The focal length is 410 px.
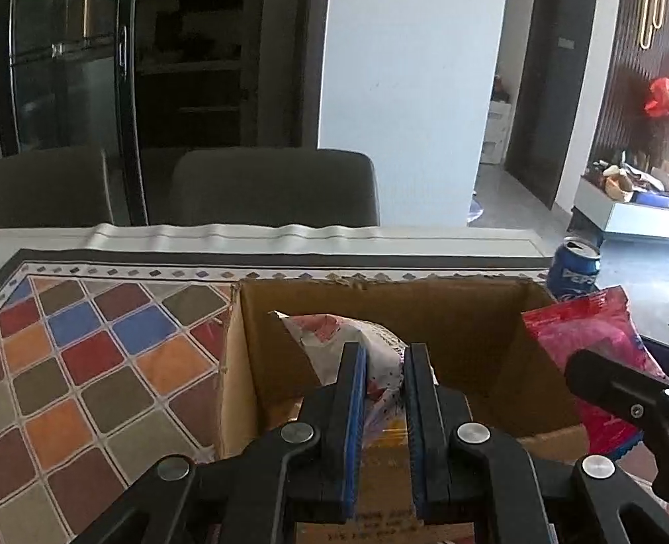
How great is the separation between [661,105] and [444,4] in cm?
179.6

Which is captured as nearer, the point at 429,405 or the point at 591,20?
the point at 429,405

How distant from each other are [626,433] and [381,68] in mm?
1317

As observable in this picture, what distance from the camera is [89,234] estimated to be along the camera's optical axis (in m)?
0.633

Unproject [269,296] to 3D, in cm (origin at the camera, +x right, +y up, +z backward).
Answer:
(-4.5, -1.7, -28.3)

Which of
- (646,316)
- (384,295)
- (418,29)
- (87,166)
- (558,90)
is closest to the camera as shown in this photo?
(384,295)

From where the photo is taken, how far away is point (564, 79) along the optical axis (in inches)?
97.02

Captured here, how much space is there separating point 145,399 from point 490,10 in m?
1.433

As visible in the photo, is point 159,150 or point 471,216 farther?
point 159,150

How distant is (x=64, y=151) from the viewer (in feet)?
2.322

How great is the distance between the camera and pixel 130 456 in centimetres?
30.8

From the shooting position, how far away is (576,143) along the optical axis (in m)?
2.283

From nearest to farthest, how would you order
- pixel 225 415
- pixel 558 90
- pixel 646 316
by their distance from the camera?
1. pixel 225 415
2. pixel 646 316
3. pixel 558 90

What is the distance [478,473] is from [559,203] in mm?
2967

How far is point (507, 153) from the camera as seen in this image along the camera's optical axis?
3.351 metres

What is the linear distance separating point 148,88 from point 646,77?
3678 millimetres

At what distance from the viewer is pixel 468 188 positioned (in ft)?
4.860

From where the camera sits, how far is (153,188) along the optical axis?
252.6 centimetres

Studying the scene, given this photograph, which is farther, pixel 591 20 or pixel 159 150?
pixel 159 150

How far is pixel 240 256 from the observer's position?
0.595 m

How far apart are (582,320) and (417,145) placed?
52.49 inches

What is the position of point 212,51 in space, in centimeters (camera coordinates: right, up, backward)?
(-106.9, 181.0, -294.4)

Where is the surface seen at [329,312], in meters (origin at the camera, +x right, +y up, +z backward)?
(-0.004, -0.029, -0.293)
